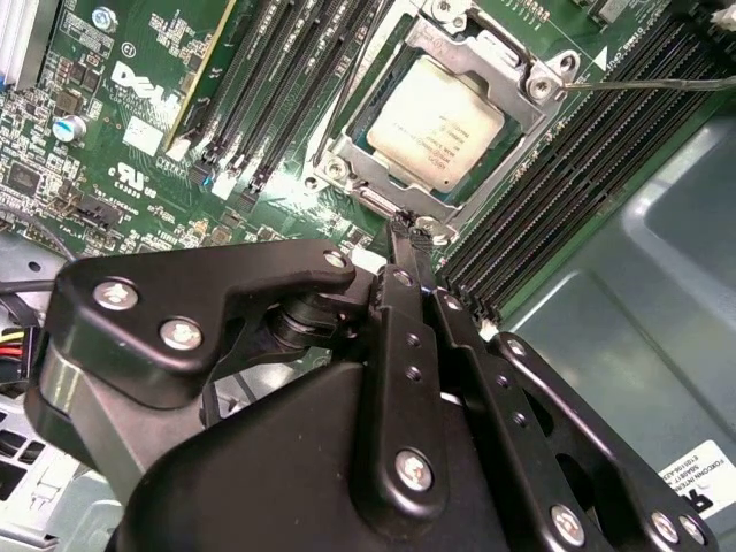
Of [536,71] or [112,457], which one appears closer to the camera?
[112,457]

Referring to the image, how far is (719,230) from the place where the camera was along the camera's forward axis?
16.1 cm

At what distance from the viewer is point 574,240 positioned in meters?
0.207

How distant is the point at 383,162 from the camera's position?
183 mm

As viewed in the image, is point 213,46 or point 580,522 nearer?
point 580,522

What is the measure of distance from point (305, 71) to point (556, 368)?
156 millimetres

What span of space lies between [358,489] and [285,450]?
0.012 m

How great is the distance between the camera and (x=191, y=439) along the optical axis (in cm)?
6.2

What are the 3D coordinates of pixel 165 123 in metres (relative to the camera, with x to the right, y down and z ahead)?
(-0.081, -0.060, 0.181)

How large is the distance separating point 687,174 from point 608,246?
4.1cm

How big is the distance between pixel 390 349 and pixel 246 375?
0.198m

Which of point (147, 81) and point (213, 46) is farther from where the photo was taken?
point (147, 81)

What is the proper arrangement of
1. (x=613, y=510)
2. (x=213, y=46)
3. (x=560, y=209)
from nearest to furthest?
(x=613, y=510), (x=213, y=46), (x=560, y=209)

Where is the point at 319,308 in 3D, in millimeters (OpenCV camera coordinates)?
(-12, 9, 111)

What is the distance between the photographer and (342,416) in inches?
2.99

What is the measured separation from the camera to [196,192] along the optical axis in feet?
0.640

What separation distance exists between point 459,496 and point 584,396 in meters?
0.121

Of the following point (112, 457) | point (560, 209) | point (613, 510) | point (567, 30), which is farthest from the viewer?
point (560, 209)

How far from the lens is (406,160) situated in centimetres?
18.2

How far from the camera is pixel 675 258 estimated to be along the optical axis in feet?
0.553

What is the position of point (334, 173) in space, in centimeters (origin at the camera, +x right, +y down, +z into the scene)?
(-1.3, -4.1, 18.5)

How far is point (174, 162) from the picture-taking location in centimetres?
18.9

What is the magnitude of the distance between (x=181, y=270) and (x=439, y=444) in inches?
2.14
